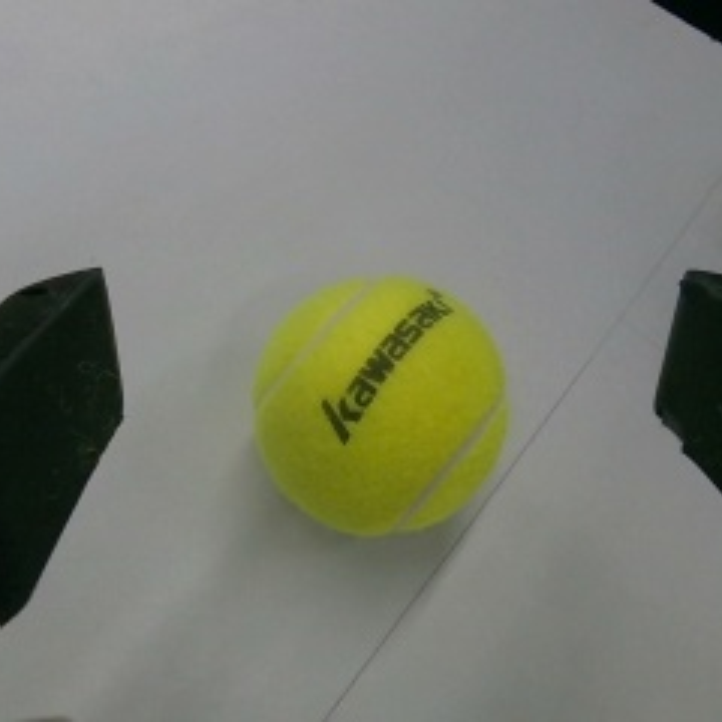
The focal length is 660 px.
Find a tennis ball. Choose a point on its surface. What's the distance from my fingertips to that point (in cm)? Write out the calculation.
Where the fingertips would meet: at (377, 332), depth ≈ 10.8 cm
Tennis ball: at (383, 404), depth ≈ 13.8 cm
Ahead = object depth - fingertip depth = 13.8 - 10.8 = 3.0 cm
Right of the fingertips ≈ 0.3 cm
Down from the fingertips ≈ 1.4 cm
Straight-line distance = √(ahead² + right² + down²) = √(3.0² + 0.3² + 1.4²) = 3.3 cm
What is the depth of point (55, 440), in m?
0.08
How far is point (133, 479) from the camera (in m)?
0.18
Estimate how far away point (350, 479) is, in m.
0.14
